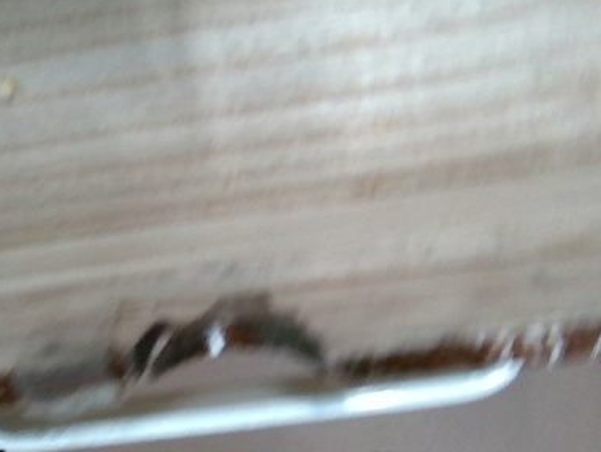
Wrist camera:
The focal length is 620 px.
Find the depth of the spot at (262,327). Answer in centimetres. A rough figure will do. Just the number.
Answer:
17
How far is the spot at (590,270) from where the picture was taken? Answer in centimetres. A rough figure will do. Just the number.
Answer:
19
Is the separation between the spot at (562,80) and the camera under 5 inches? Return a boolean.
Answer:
false
